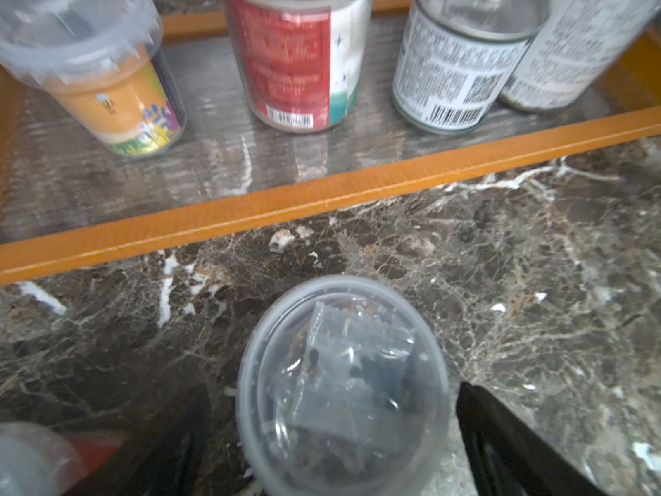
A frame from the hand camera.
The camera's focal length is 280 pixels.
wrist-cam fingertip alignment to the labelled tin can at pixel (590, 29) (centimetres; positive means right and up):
14.6, 11.7
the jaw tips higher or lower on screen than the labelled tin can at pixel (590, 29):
lower
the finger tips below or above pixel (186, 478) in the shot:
above
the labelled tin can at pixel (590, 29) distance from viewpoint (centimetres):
15.7
